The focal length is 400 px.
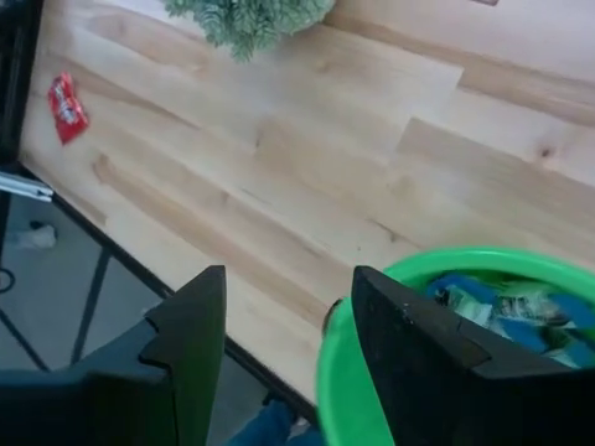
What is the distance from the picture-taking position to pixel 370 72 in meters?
0.34

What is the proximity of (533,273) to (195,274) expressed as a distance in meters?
0.35

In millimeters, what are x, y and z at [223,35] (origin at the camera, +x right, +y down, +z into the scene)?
(-53, -135, 285)

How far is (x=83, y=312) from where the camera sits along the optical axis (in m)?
2.03

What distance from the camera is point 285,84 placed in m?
0.37

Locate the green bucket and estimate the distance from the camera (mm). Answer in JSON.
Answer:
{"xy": [487, 309], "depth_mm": 269}

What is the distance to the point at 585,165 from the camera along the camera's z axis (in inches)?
10.91

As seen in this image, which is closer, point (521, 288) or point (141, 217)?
point (521, 288)

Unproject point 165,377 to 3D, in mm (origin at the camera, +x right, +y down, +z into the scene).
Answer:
(-19, 22, 56)

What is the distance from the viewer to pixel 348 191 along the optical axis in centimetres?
35.5

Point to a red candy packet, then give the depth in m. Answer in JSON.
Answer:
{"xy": [66, 110], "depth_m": 0.517}

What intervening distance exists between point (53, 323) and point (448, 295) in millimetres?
2480

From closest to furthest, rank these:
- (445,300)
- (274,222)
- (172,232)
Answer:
1. (445,300)
2. (274,222)
3. (172,232)

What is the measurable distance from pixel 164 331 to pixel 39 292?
8.752 feet

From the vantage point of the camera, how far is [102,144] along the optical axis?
19.88 inches

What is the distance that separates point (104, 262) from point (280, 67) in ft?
5.92

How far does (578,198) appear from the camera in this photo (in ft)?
0.92

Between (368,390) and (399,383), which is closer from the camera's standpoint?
(399,383)

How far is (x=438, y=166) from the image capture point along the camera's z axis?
31.9 cm
